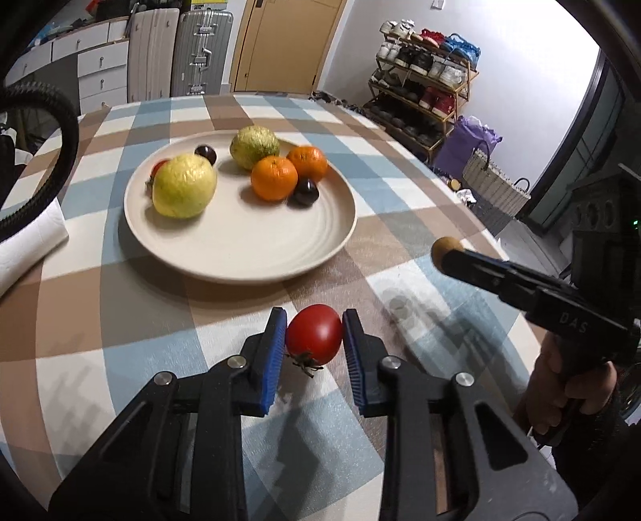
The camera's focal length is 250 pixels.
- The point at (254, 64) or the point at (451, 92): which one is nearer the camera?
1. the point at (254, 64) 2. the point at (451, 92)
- 2
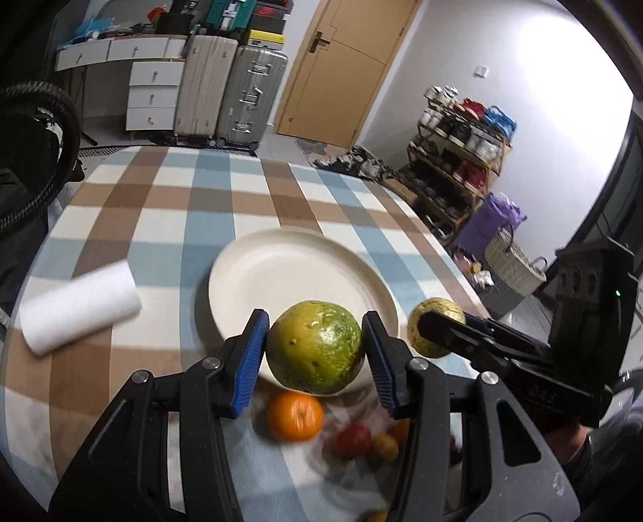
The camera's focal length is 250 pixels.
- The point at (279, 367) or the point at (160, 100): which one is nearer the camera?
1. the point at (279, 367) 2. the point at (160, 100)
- 1
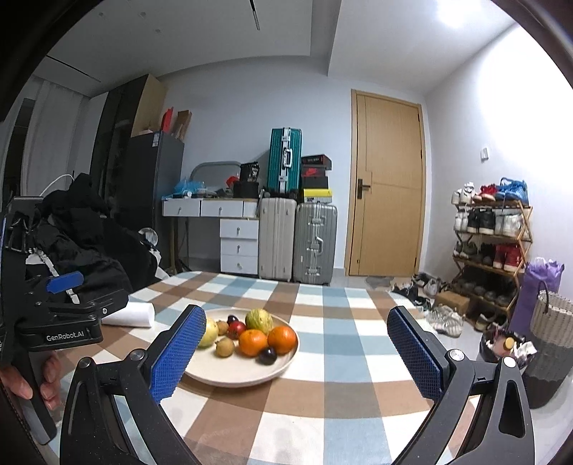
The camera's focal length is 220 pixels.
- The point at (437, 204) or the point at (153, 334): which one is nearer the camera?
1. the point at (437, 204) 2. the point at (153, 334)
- 2
